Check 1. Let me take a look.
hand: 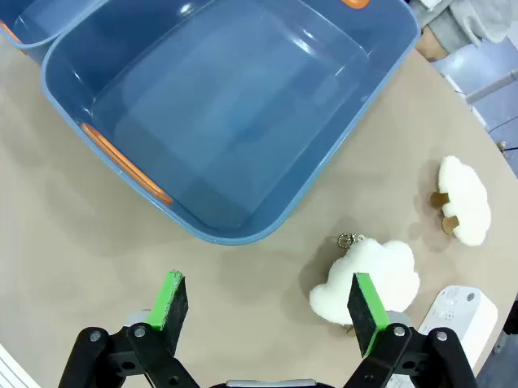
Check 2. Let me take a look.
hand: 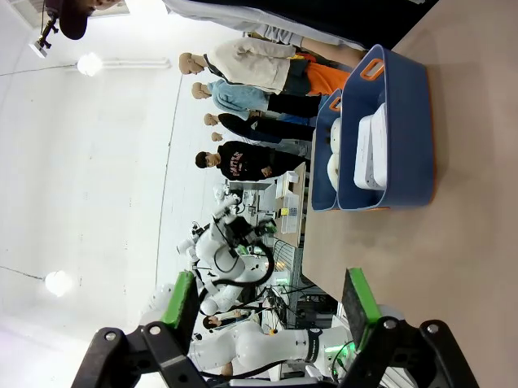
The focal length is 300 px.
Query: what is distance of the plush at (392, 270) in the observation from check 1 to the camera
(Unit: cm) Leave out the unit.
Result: 23
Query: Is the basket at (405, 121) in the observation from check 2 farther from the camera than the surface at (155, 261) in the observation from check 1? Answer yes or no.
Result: Yes
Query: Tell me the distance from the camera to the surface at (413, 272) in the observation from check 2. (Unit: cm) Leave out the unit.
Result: 43
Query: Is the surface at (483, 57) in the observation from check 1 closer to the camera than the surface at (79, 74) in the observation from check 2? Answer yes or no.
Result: Yes
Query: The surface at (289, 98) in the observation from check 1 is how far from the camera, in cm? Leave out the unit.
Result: 27
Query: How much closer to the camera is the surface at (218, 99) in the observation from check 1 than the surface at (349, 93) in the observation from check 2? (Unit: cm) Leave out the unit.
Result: 33
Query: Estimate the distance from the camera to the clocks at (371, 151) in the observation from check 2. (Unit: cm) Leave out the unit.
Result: 48
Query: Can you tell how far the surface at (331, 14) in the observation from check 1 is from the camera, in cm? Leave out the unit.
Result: 29
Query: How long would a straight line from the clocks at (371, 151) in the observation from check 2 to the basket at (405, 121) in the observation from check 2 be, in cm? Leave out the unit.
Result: 9
